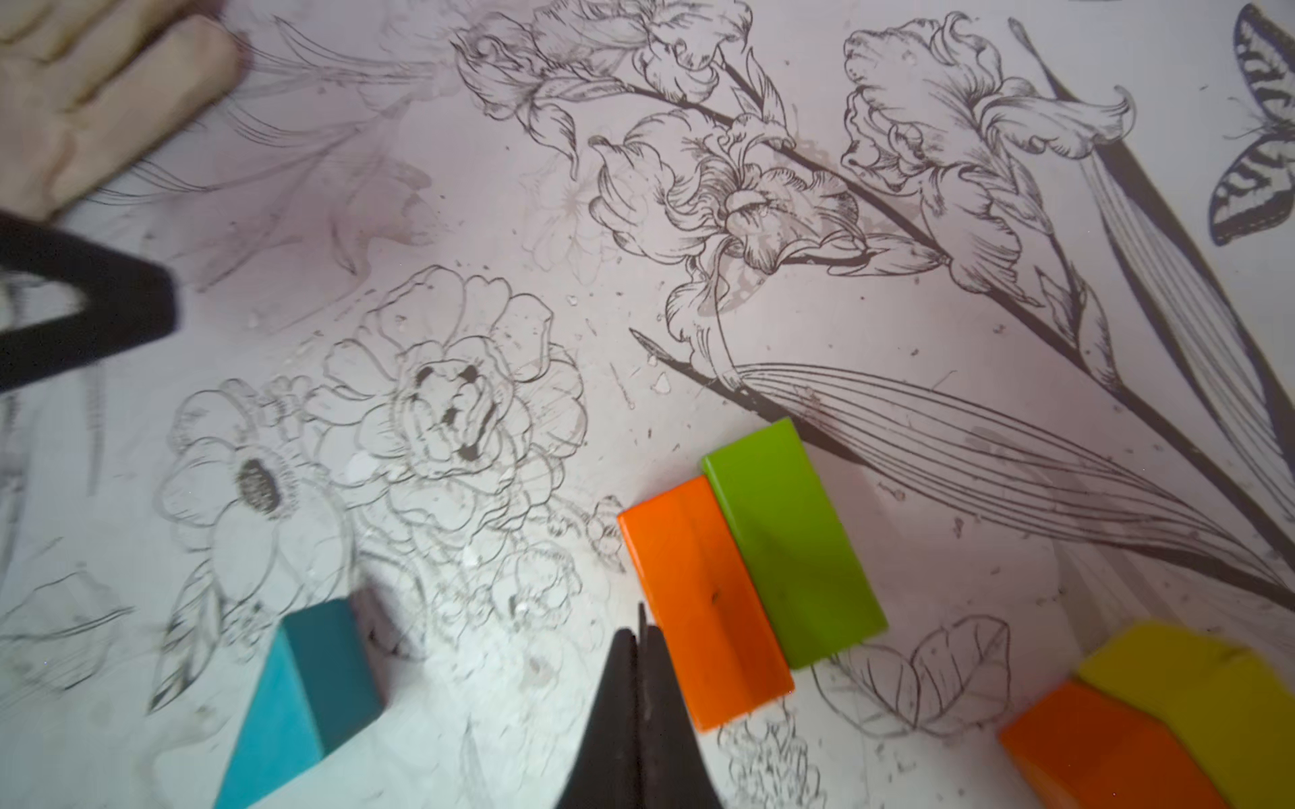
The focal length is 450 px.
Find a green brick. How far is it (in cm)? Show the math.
Location: (789, 534)
Edges: (746, 566), (839, 522)
Size in pixels = √((839 - 746)² + (566 - 522)²) = 103 px
Physical size ≈ 2.9 cm
Depth = focal length · physical size / size in pixels = 450 · 2.9 / 103 = 12.7 cm
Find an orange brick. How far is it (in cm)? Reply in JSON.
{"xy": [726, 655], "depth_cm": 12.7}
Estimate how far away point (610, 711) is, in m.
0.071
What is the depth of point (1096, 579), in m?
0.148
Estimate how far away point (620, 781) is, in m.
0.060
